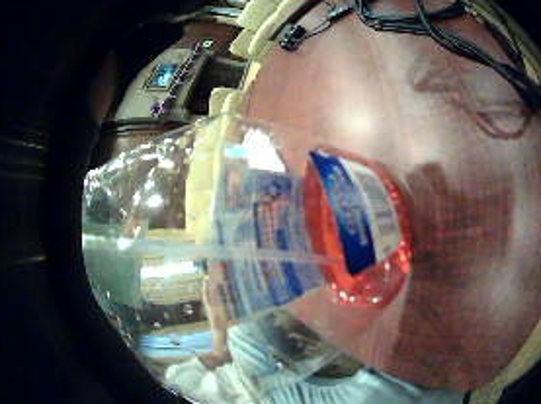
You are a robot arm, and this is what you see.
measured depth of the spot at pixel (374, 289)	66 millimeters.
the spot at pixel (379, 280) depth estimate	65 millimeters.
true distance the spot at pixel (422, 248) to the spot at pixel (401, 180)	59 millimeters.
